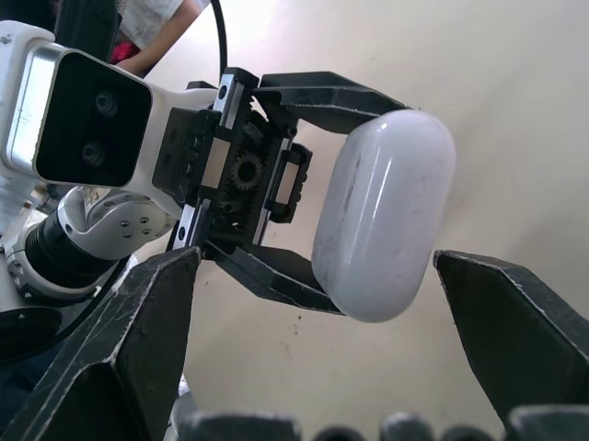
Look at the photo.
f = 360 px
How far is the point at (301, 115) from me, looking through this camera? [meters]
Relative to the camera, the point at (301, 115) sits at a depth of 0.134 m.
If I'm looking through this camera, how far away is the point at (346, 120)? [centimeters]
The camera is separated from the point at (346, 120) by 11.7 cm.
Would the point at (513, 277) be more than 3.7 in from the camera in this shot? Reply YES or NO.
NO
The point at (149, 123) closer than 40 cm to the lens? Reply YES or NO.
YES
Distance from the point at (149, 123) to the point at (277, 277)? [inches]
The vector from the point at (277, 277) to the point at (149, 123) has a length of 3.5 in.
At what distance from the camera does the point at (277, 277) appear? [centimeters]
Measured from the camera, the point at (277, 277) is 11.7 cm away.
